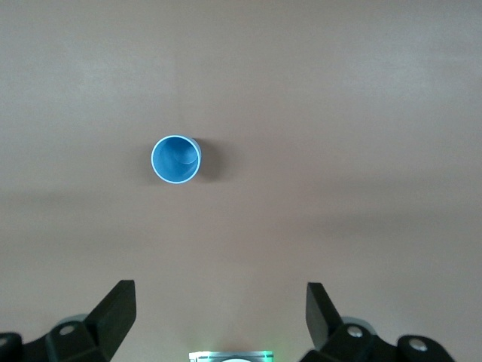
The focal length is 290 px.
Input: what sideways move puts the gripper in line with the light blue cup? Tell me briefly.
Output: Estimate: 12 cm to the left.
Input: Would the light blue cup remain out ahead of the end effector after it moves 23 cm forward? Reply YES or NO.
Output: YES
